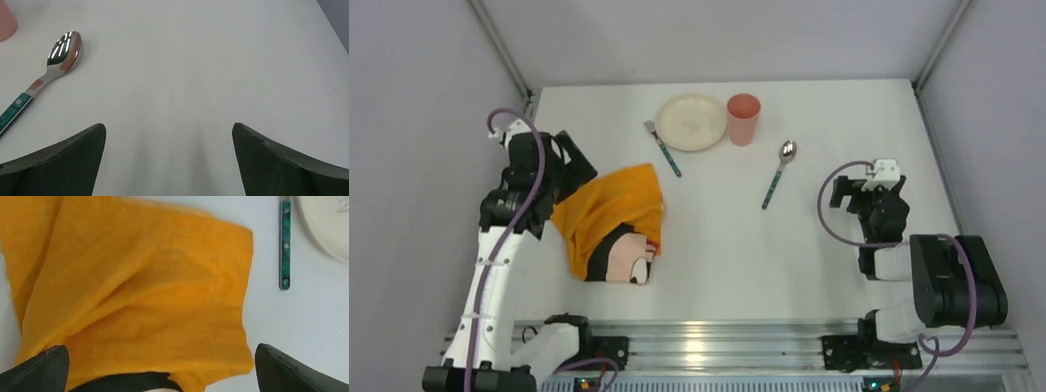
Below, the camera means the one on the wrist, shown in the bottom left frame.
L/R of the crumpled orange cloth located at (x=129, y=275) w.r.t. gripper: left
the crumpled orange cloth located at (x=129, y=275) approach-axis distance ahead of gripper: 0.154 metres
